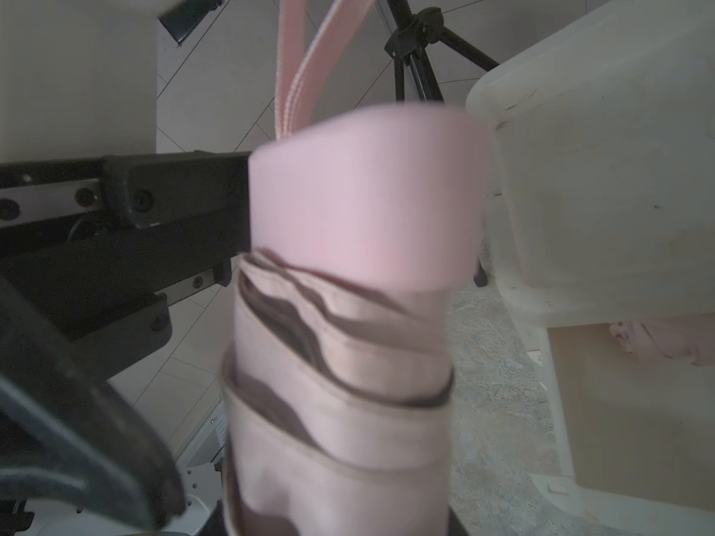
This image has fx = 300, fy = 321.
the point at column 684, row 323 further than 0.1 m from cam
yes
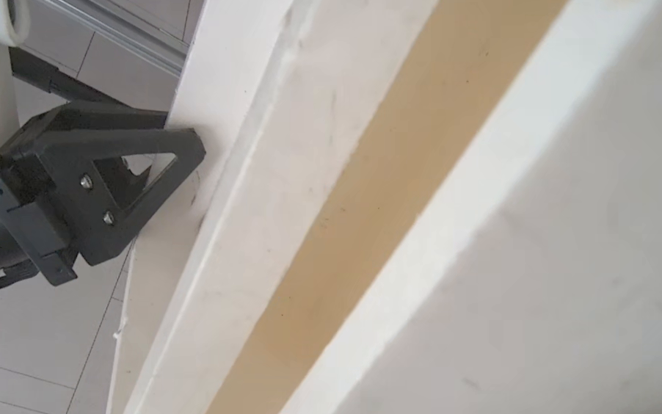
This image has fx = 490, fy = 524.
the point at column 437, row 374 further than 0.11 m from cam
no
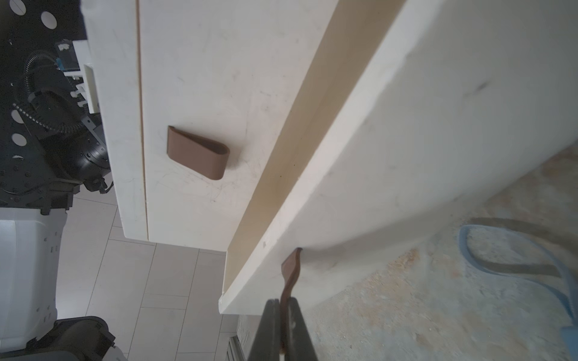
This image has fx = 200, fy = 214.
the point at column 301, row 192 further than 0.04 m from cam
yes
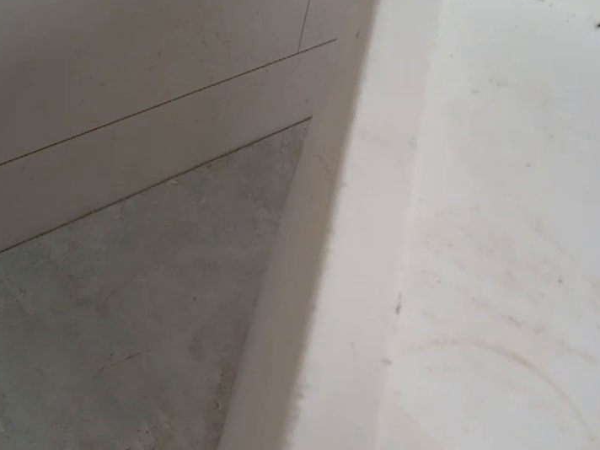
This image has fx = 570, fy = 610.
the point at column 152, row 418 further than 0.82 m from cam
no
